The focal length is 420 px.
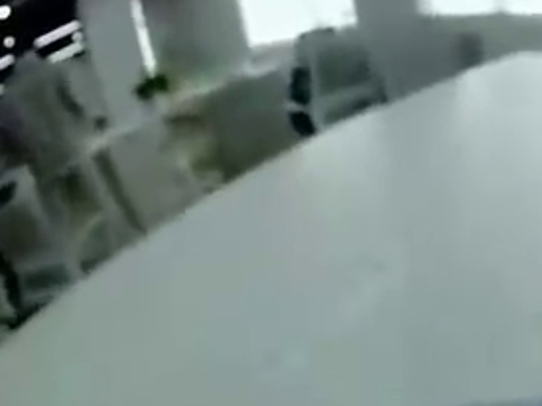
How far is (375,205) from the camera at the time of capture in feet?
2.320

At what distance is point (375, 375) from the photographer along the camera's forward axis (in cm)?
39.0

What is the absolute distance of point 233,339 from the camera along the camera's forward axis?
52.3cm

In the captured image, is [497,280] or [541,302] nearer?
[541,302]

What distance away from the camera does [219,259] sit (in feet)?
2.380

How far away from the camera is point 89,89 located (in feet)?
16.325

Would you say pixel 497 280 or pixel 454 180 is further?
pixel 454 180

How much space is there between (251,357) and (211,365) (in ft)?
0.182

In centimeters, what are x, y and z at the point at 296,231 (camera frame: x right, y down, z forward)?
(4.4, 4.8, 71.8)

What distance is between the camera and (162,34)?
5.996 metres

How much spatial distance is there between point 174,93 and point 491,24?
248.2 centimetres

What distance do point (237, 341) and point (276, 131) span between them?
3.546ft

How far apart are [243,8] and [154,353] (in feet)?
14.569

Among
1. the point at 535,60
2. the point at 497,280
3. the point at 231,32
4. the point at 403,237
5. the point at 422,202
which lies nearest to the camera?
the point at 497,280

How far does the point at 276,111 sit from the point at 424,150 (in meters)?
0.745

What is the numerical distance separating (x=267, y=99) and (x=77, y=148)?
1.518 m

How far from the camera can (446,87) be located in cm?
132.1

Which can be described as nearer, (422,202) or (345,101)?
(422,202)

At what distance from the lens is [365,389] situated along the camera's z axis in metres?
0.379

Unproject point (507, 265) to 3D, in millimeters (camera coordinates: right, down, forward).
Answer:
(291, 74, 457)

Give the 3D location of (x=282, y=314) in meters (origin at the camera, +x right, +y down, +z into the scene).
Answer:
(0.012, 0.142, 0.534)

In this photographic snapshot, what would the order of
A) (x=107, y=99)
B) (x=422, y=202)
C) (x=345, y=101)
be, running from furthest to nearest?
(x=107, y=99), (x=345, y=101), (x=422, y=202)

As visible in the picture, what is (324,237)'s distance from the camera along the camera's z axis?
66.8cm
